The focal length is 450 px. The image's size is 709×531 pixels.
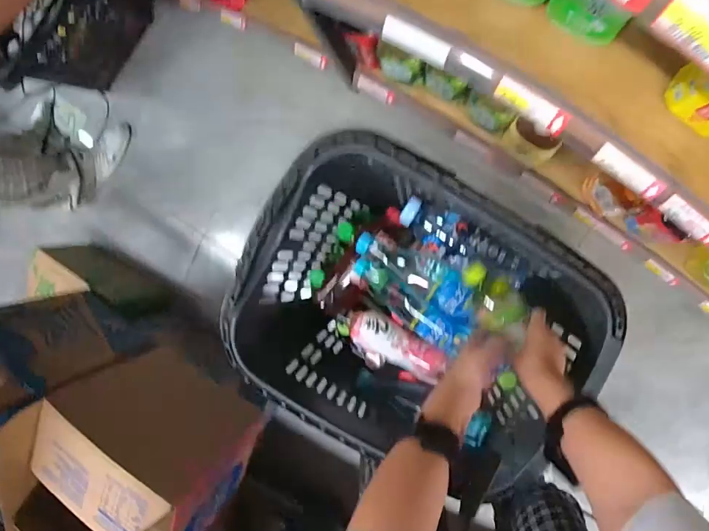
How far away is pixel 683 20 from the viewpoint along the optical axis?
18.2 centimetres

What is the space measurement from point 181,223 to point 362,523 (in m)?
0.988

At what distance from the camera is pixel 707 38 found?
0.180 metres

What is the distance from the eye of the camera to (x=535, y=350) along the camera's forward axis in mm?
509

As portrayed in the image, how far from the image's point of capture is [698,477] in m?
0.879

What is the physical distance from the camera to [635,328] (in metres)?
0.886

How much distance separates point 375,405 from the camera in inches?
27.80

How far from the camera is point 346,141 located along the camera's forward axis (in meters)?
0.582

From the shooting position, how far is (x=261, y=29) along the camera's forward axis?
0.985m

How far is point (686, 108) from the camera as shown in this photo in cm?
39.8

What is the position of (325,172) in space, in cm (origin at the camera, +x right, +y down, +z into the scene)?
(-4.4, -12.3, 60.4)

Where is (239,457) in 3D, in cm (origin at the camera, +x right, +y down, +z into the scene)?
(-23.4, 33.6, 77.1)

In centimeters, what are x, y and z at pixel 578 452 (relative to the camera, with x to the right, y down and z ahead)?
(19.9, 17.5, 35.5)
